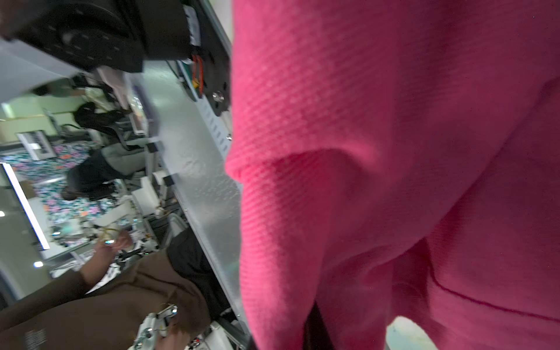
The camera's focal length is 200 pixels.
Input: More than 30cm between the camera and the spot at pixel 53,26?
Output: No.
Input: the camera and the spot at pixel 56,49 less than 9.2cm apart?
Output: No.
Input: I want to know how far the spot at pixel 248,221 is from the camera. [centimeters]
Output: About 6.0cm.
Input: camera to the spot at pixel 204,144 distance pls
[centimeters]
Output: It's roughly 31.8cm from the lens.
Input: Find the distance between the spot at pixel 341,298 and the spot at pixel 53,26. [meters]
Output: About 0.267m apart.
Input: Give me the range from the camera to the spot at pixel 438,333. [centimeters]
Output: About 12.1cm.
